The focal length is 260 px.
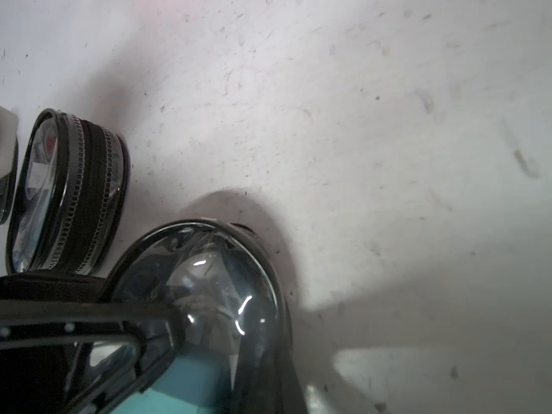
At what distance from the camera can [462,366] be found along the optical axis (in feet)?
0.245

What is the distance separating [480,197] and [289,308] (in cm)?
7.3

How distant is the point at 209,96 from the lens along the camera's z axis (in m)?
0.138

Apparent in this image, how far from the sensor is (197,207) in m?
0.136

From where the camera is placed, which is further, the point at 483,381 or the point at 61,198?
the point at 61,198

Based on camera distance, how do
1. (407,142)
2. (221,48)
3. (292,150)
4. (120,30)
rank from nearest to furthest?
1. (407,142)
2. (292,150)
3. (221,48)
4. (120,30)

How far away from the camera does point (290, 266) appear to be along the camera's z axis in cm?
10.5

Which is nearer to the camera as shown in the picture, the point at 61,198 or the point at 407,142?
the point at 407,142

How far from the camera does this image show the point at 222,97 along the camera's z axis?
0.132 meters

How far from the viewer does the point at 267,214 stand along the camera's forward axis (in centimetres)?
11.3

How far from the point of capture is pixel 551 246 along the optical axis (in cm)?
6.7

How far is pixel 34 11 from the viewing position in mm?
307

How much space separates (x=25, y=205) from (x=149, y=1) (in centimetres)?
15.5

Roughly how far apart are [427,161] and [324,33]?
62mm

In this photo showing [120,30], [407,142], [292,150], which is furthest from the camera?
[120,30]

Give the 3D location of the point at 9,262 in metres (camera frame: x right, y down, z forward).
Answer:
(-0.175, 0.034, 0.172)

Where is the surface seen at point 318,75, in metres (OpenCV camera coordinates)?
(0.017, -0.048, 0.106)

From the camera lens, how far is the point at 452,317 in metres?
0.077

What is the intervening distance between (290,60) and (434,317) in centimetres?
10.4

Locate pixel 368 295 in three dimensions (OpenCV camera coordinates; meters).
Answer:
(0.031, 0.028, 0.090)

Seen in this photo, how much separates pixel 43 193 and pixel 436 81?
0.207 meters

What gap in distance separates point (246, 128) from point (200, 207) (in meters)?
0.043

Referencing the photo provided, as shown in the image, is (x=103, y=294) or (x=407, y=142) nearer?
(x=407, y=142)
